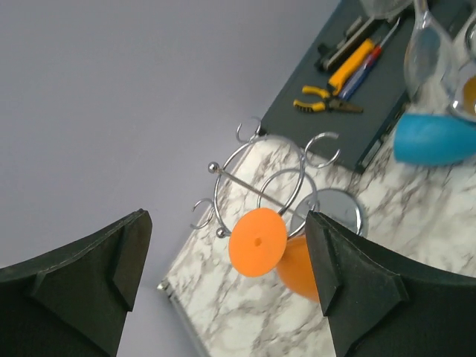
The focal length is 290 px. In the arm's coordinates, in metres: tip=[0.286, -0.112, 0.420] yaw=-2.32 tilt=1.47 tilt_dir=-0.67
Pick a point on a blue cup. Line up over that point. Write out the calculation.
Blue cup: at (428, 140)
Where the gripper would land: (413, 314)
Offset right in the image ~ 0.101 m
Offset up in the image ~ 0.214 m
Image right, in the arm's axes = (cos(yaw), sin(yaw)) = (cos(-2.32), sin(-2.32)) = (-0.681, -0.732)
Image up, in the arm's axes = (-sin(yaw), cos(yaw)) = (0.732, -0.681)
Move = offset right * image right + offset up * image up = 0.101 * (-0.681, -0.732) + 0.214 * (0.732, -0.681) = (0.088, -0.220) m
Goal = tip + move = (0.286, -0.112) + (0.088, -0.220) = (0.374, -0.332) m
Distance to move = sqrt(0.088**2 + (-0.220)**2) = 0.237 m
Lined up to begin with (within 0.02 m)? 0.237 >= 0.02, so no
